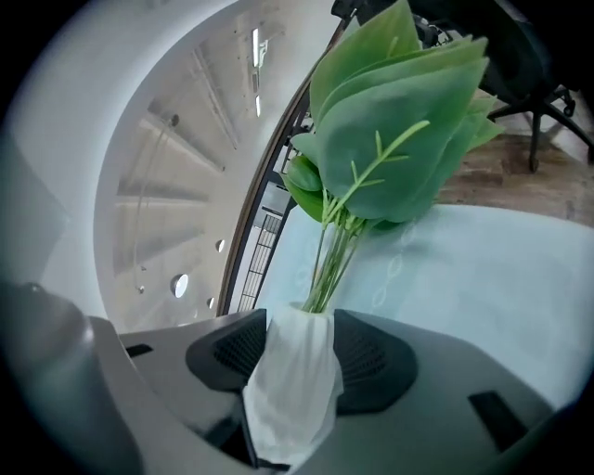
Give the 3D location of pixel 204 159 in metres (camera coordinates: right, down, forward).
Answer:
(-3.024, -2.597, 3.634)

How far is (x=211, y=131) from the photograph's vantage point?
127.18 inches

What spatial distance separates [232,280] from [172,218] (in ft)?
14.217

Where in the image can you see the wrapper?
(293,380)

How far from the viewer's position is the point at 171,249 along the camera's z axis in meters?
3.597

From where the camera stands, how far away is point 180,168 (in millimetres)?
2940

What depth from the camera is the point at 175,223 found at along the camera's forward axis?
360.5 centimetres

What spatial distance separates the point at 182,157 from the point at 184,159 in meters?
0.115

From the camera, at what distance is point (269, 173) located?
70.1 centimetres

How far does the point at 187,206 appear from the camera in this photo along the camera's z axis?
394.6cm

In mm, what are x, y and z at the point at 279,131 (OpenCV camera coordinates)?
(-104, -590, 646)

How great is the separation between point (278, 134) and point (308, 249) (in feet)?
2.213

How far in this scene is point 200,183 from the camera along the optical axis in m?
4.190

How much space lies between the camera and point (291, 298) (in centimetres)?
34.5
